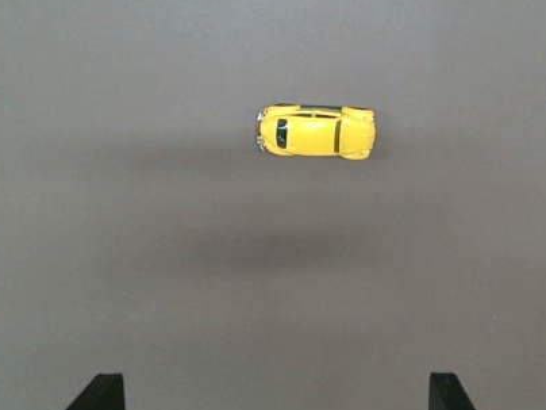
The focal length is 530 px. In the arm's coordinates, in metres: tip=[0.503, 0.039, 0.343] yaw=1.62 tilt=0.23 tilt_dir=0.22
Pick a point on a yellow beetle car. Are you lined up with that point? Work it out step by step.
Yellow beetle car: at (289, 130)
Going straight down, the gripper lands at: (283, 144)
Gap right in the picture ≈ 0.007 m
Gap up in the picture ≈ 0.013 m
Picture right, in the arm's axes = (cos(yaw), sin(yaw)) = (cos(1.62), sin(1.62)) = (-0.049, 0.999)
Picture up, in the arm's axes = (-sin(yaw), cos(yaw)) = (-0.999, -0.049)
Move = gap right · picture right + gap up · picture up = 0.007 · (-0.049, 0.999) + 0.013 · (-0.999, -0.049) = (-0.013, 0.006) m
New position = tip + move = (0.503, 0.039) + (-0.013, 0.006) = (0.490, 0.045) m
Length of the move = √((-0.013)² + 0.006²) = 0.014 m
Lined up (within 0.02 m)? 0.014 < 0.02, so yes
